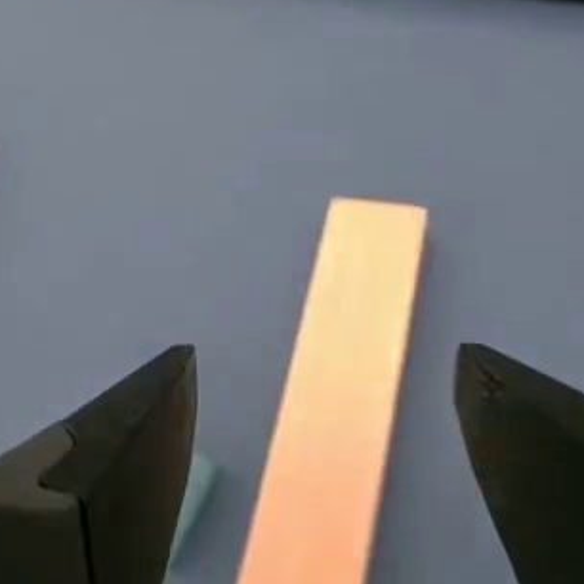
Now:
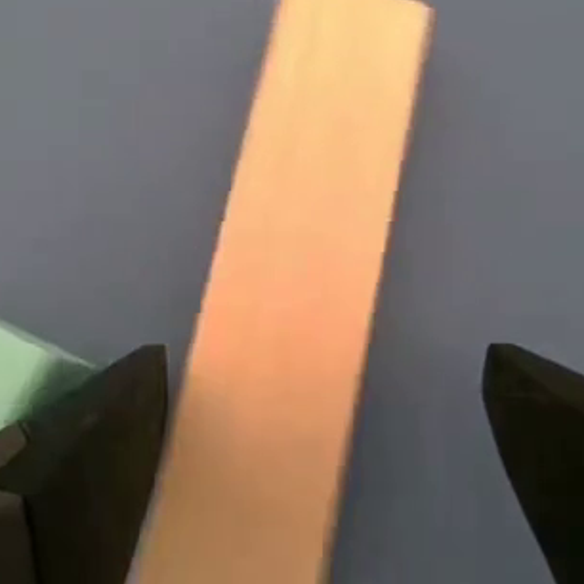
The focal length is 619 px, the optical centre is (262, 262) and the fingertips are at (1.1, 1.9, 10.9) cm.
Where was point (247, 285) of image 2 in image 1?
[302, 409]
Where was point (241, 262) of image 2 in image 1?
[298, 395]
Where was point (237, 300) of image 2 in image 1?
[299, 417]
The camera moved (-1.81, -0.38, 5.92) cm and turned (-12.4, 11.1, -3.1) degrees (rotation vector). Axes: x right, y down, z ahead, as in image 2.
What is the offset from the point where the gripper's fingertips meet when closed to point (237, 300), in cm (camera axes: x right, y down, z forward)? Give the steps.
In image 1: (299, 417)
Lens distortion: small
Corrected for the turn = (299, 417) rotated by (12.4, -11.1, 3.1) degrees = (174, 279)
Parallax in x = 174 - 237 = -63 px
Pixels from centre = 174 - 262 = -88 px
Depth = (focal length * move right - pixels from centre * move ahead) / parallax = (619 * (-1.81) - (-88) * 5.92) / (-63) = (-1120.39 - (-520.96)) / (-63) = -599.43 / (-63) = 9.5 cm
Right of the camera = (x - centre x) * depth / focal length = (237 - 262) * 9.5 / 619 = -0.4 cm
Down from the camera = (y - centre y) * depth / focal length = (300 - 262) * 9.5 / 619 = 0.6 cm
Offset = (right, down, depth) - fingertips = (-0.4, 0.6, 9.5) - (1.1, 1.9, 10.9) = (-1.5, -1.3, -1.4) cm
Between the fingers? maybe
